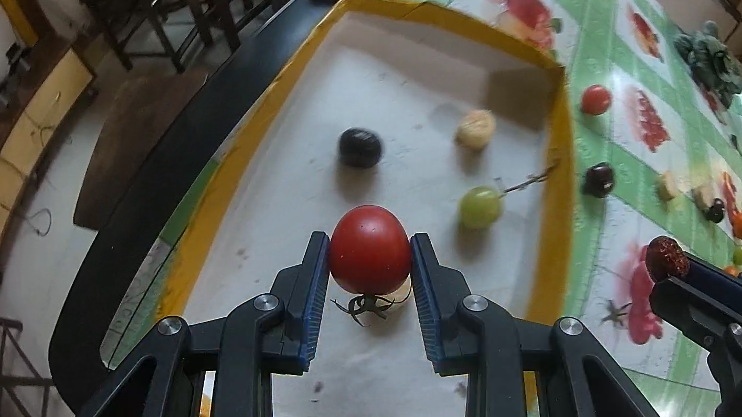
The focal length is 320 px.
Determine the physical width of the small red tomato at pixel (370, 246). I'd estimate 2.9 cm.
What width must the gripper clear to close on the dark fruit at pixel (361, 149)? It's about 2.6 cm across.
Distance of the green grape at pixel (481, 205) from the lens? Close to 18.1 cm.
In this picture, how far from the camera is the dark fruit at pixel (361, 149)? Close to 19.1 cm.
